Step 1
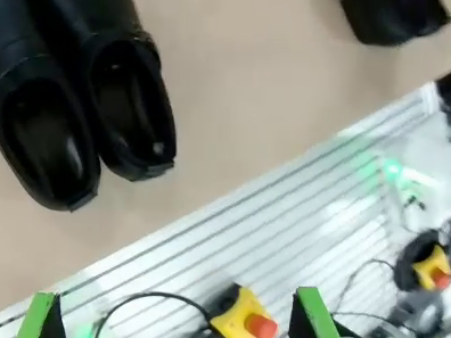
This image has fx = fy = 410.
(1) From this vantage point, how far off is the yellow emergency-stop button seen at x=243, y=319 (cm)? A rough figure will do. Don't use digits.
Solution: Sixty-two centimetres
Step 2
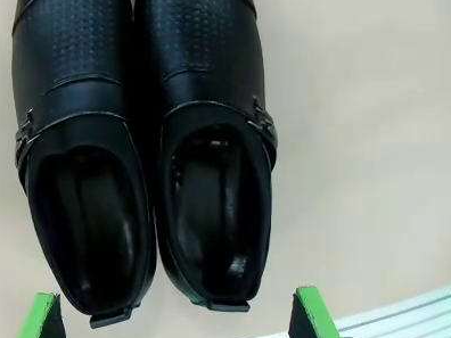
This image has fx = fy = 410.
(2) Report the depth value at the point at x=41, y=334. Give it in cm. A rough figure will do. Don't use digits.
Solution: Eleven centimetres
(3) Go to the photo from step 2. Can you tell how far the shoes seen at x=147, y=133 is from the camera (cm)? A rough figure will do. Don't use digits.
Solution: Twenty-two centimetres
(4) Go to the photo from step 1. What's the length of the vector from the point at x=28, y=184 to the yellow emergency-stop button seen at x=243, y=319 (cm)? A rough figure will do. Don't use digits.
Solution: Forty-three centimetres
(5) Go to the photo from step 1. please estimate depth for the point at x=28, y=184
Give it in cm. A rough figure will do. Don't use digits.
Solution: Thirty centimetres
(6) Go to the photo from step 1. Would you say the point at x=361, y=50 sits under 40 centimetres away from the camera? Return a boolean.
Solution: False
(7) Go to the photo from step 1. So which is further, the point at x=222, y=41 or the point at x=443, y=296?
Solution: The point at x=443, y=296
